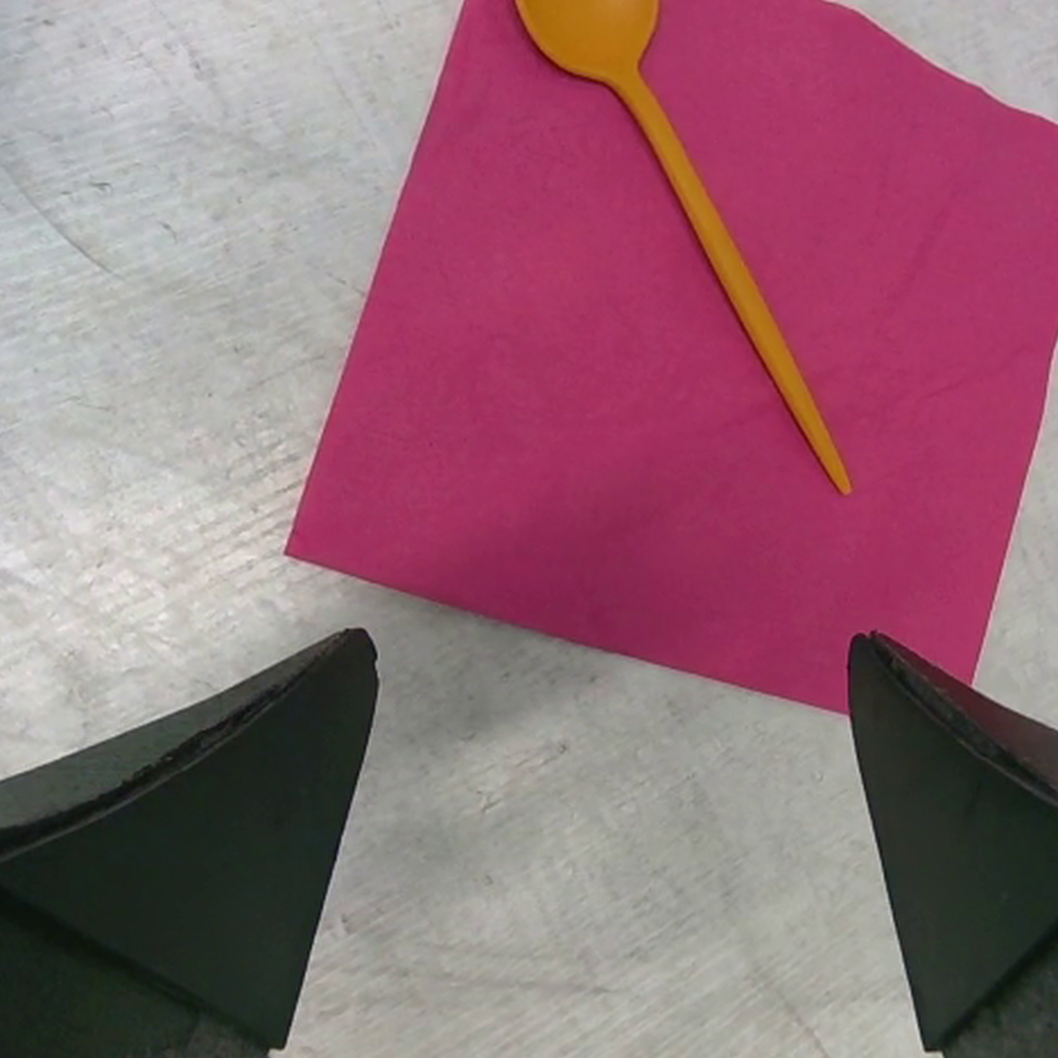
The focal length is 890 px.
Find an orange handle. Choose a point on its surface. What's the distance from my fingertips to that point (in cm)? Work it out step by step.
Where the fingertips would meet: at (614, 650), depth ≈ 14.9 cm
Orange handle: at (631, 87), depth ≈ 24.2 cm
Ahead = object depth - fingertip depth = 24.2 - 14.9 = 9.3 cm
Right of the fingertips ≈ 0.2 cm
Down from the fingertips ≈ -14.3 cm
Distance = √(ahead² + right² + down²) = √(9.3² + 0.2² + (-14.3)²) = 17.1 cm
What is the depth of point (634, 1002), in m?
0.25
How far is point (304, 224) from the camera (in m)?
0.23
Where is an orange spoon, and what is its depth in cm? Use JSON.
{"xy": [591, 35], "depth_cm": 23.8}
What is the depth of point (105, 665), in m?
0.21
